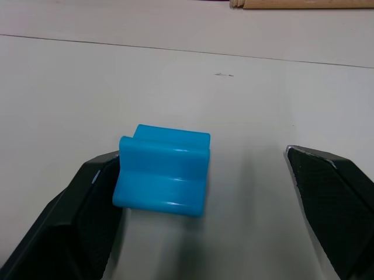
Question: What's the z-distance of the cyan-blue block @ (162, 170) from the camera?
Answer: 7.9 cm.

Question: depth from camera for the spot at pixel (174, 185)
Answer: 7.9 cm.

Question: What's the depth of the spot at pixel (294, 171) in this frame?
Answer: 8.8 cm.

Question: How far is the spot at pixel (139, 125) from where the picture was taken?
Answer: 9.0 cm.

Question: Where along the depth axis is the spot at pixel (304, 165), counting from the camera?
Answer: 8.5 cm.

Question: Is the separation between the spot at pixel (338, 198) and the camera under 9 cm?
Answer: Yes.

